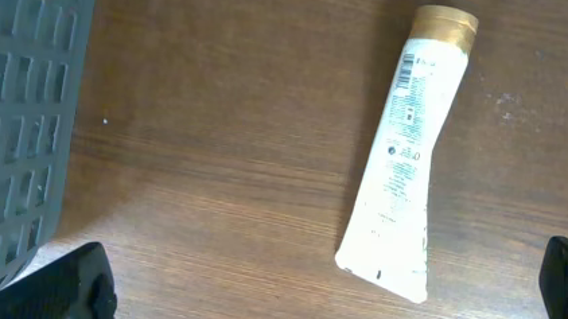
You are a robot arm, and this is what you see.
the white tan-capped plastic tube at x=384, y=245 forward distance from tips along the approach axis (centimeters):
18
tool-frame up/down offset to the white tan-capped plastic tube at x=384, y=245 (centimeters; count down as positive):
16
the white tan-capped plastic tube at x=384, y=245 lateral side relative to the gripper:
right
